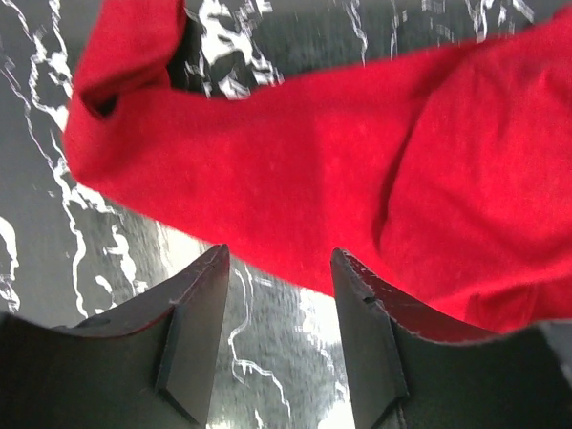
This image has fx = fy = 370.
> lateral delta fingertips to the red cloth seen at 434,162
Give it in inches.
3in to the right
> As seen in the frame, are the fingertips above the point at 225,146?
no
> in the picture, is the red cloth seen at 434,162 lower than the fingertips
no
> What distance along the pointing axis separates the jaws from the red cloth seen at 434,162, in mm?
63mm
